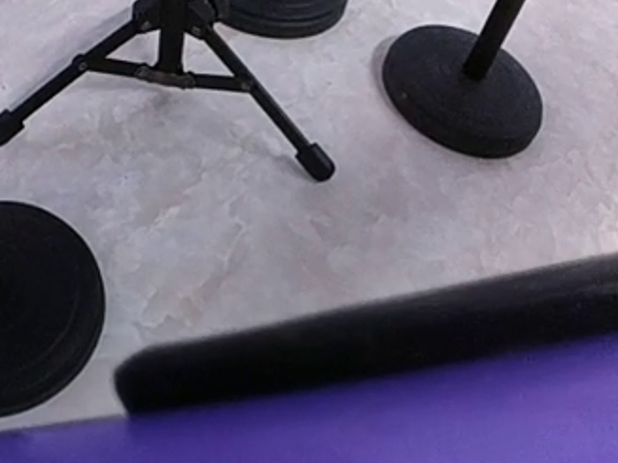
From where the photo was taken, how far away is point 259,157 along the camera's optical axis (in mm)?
377

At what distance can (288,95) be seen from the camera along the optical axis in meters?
0.41

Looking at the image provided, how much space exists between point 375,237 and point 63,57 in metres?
0.22

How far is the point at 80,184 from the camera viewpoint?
0.34 m

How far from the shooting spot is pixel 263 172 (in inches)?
14.59

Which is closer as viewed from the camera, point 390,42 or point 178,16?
point 178,16

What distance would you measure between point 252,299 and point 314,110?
5.46 inches

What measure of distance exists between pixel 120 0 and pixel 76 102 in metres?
0.10

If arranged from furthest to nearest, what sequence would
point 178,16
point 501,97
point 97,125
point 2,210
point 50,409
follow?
point 501,97 > point 97,125 > point 178,16 > point 2,210 > point 50,409

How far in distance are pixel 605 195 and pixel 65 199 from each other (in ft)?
1.13

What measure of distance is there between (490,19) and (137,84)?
220 mm

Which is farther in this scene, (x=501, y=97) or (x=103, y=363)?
(x=501, y=97)

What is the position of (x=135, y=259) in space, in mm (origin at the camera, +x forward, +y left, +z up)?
(322, 86, -13)

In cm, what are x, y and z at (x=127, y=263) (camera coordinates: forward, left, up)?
(32.1, 8.9, -1.5)

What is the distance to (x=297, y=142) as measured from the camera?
1.196ft

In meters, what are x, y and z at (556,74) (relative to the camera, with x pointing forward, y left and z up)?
(0.494, -0.194, 0.126)

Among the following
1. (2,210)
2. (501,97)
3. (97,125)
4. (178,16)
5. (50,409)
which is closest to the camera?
(50,409)

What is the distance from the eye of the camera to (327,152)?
390 mm

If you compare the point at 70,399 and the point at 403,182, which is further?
the point at 403,182

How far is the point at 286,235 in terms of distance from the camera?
351mm

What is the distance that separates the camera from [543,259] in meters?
0.38

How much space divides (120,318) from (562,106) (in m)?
0.35

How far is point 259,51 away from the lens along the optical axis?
1.400 ft
